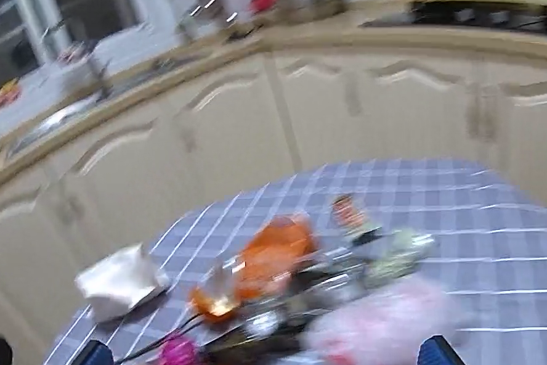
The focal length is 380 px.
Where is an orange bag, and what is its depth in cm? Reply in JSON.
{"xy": [265, 267], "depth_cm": 31.1}
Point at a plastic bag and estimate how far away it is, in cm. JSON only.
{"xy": [368, 345], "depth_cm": 22.0}
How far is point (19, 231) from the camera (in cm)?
100.6
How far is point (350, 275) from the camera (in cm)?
29.8
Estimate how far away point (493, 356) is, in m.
0.225
